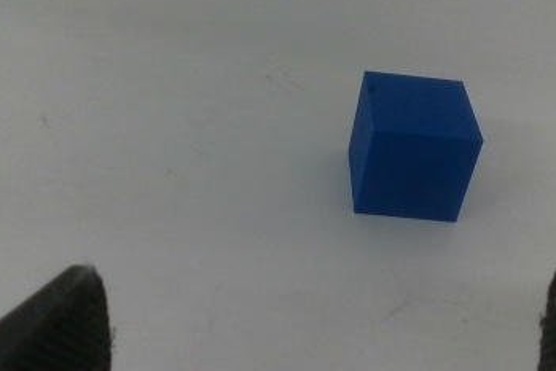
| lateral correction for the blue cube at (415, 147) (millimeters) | 49 to the right |
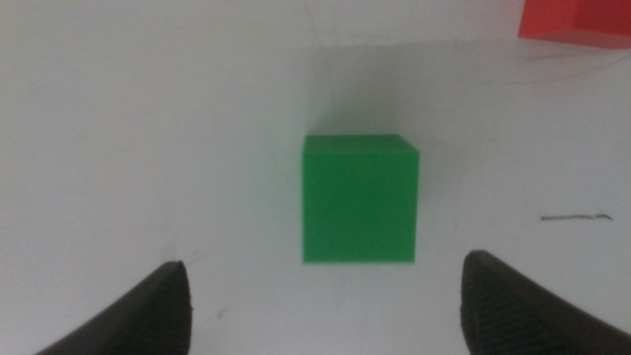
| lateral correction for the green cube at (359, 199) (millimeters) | 14 to the right |
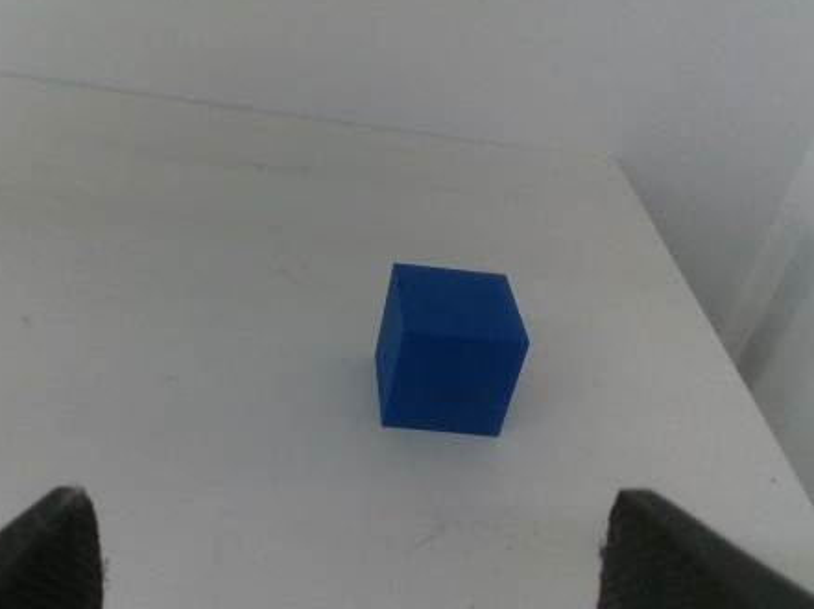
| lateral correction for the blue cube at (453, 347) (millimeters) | 48 to the right |
